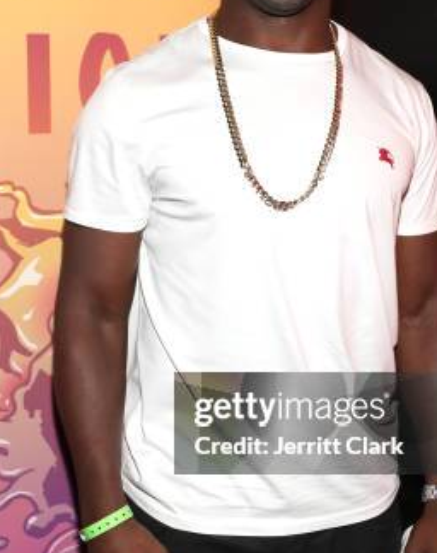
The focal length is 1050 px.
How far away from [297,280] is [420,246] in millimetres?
278

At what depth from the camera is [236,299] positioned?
56.6 inches

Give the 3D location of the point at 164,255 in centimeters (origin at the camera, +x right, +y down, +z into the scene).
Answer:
(-7, -3, 146)

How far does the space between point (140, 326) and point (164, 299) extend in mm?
68

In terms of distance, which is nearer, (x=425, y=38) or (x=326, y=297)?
(x=326, y=297)

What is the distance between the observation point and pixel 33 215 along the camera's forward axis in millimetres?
1811

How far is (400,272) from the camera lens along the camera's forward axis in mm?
1645

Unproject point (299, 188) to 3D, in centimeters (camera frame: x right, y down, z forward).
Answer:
(11, -12, 146)

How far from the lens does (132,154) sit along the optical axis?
4.63ft

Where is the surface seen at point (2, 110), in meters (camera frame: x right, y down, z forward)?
(-0.36, -0.28, 1.75)

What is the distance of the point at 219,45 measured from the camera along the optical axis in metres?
1.51

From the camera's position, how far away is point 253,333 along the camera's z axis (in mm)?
1449

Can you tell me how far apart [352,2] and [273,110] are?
3.99 ft

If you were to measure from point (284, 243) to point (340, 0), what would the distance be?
1.30 meters

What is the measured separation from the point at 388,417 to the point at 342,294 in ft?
0.84

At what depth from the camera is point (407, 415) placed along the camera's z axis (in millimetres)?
1732

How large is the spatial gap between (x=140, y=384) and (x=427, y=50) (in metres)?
1.67

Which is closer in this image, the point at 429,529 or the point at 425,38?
the point at 429,529

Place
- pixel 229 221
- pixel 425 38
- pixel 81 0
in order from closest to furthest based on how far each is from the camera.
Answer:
pixel 229 221, pixel 81 0, pixel 425 38

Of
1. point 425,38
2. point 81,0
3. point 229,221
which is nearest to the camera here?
point 229,221

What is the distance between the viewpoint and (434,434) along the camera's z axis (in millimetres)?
1703

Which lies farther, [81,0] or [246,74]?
[81,0]

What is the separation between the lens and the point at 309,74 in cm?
152
